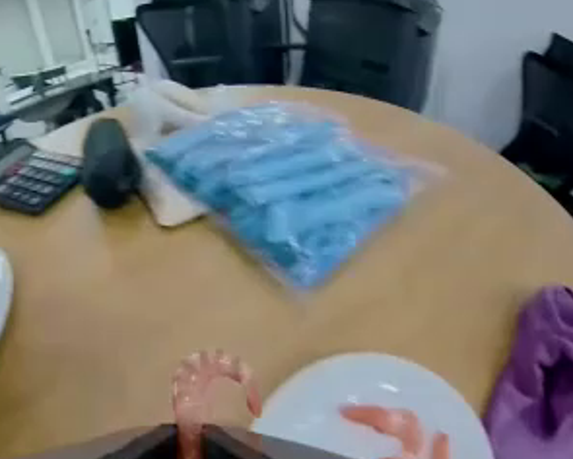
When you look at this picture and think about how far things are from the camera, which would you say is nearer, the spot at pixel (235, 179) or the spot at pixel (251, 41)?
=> the spot at pixel (235, 179)
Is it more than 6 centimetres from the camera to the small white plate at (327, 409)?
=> yes
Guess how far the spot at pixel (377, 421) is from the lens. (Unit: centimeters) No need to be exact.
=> 16 centimetres
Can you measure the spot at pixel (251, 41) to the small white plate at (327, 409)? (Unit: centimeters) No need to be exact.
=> 186 centimetres
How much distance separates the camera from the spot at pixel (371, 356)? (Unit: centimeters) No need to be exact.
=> 18 centimetres
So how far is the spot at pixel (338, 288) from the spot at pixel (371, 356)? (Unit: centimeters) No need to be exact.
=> 6 centimetres
